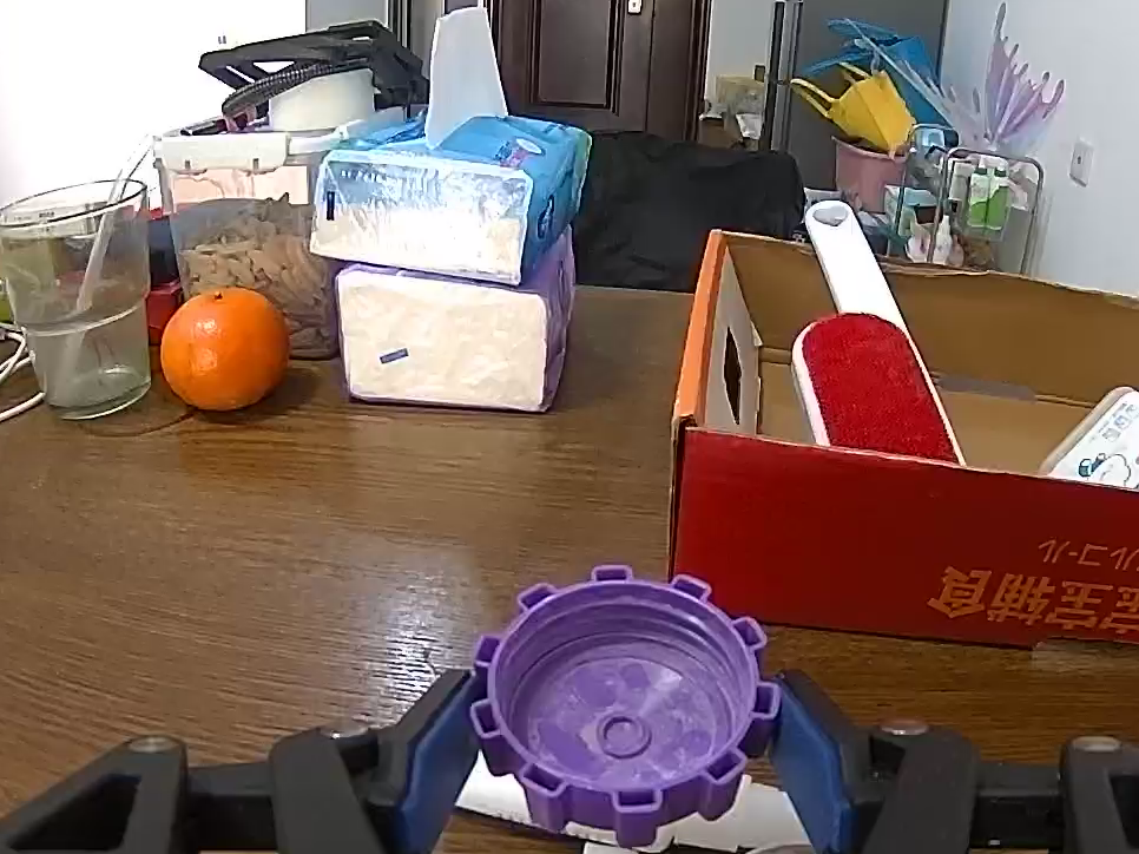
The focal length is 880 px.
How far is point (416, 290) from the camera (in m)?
0.377
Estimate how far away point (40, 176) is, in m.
2.447
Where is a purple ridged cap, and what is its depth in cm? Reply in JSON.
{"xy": [629, 701], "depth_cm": 15.0}
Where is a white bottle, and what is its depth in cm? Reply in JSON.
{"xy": [1133, 446], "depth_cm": 30.3}
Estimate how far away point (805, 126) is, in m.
2.729
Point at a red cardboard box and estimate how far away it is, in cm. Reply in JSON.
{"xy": [995, 552], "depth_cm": 25.9}
